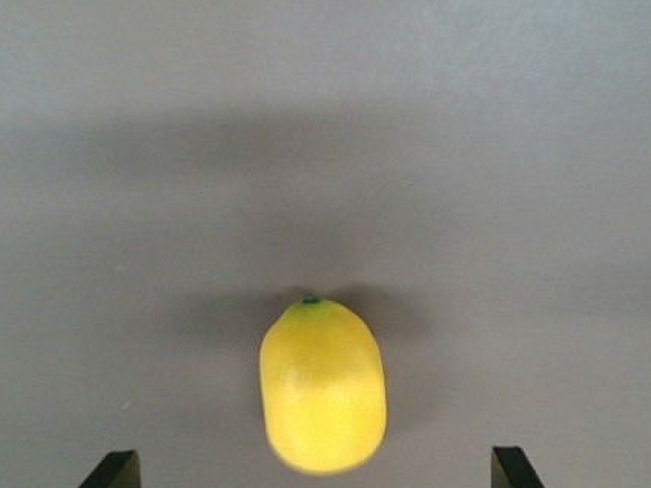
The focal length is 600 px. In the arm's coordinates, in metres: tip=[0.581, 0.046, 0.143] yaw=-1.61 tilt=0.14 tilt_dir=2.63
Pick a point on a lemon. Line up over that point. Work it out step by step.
Lemon: pixel (323, 381)
Spot straight below the gripper: (346, 308)
Offset right in the picture ≈ -0.008 m
Offset up in the picture ≈ -0.022 m
Picture right, in the arm's axes = (cos(yaw), sin(yaw)) = (cos(-1.61), sin(-1.61)) = (-0.039, -0.999)
Picture up, in the arm's axes = (-sin(yaw), cos(yaw)) = (0.999, -0.039)
Move = offset right * picture right + offset up * picture up = -0.008 * (-0.039, -0.999) + (-0.022) * (0.999, -0.039) = (-0.022, 0.009) m
Goal = tip + move = (0.581, 0.046) + (-0.022, 0.009) = (0.559, 0.055) m
Length of the move = sqrt((-0.022)^2 + 0.009^2) = 0.024 m
Already lined up (within 0.02 m)? 0.024 >= 0.02, so no
